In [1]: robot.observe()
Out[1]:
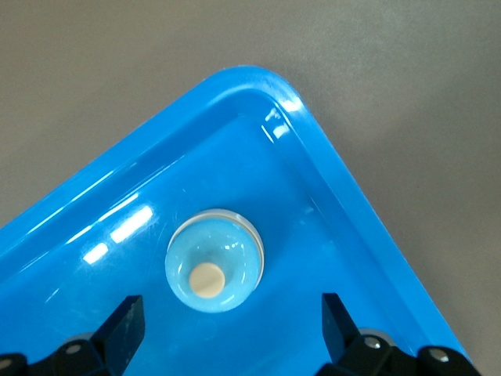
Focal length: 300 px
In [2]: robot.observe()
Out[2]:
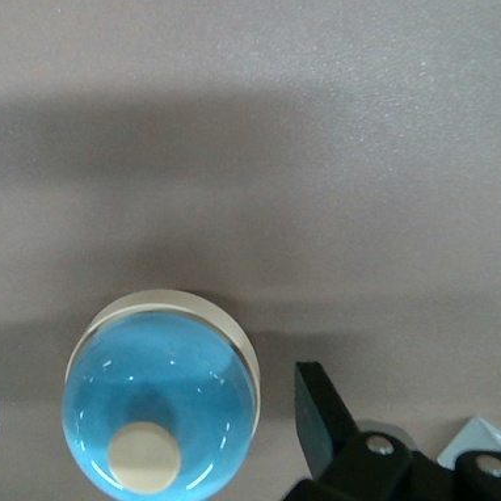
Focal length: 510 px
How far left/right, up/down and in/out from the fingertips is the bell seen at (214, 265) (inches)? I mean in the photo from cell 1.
Your fingertips get to the bell seen at (214, 265) if you move the hand 0.4 in to the left, 0.7 in up and 0.1 in forward.

